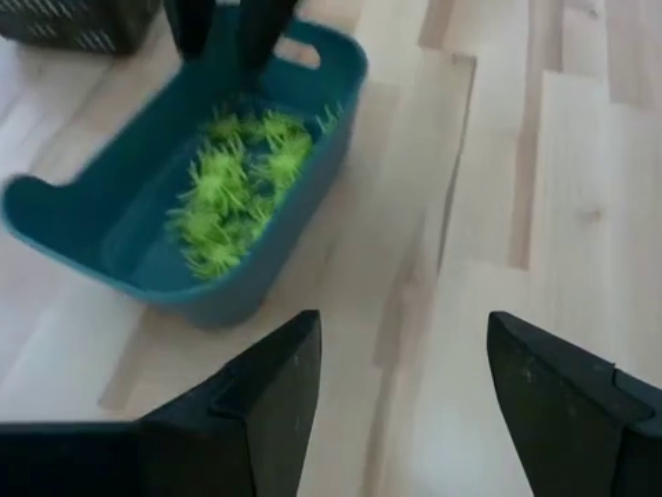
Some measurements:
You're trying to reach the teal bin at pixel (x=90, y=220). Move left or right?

left

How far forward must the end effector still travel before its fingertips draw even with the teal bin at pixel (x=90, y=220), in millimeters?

101 mm

